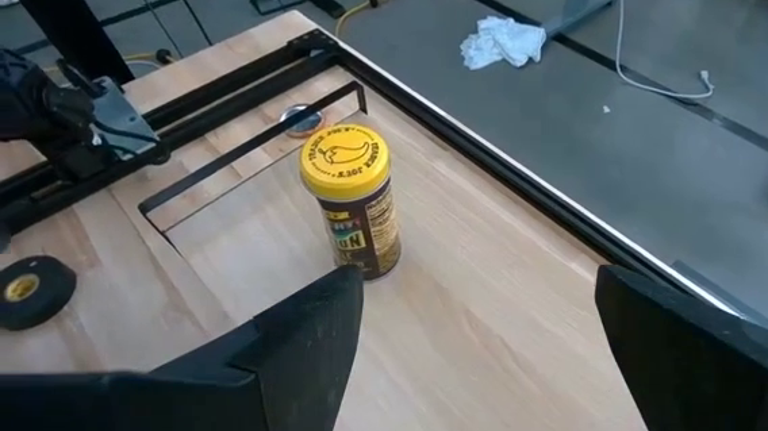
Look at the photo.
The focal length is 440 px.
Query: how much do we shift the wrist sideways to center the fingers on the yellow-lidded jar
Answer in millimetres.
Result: left 64
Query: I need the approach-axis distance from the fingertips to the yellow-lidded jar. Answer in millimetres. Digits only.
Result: 137
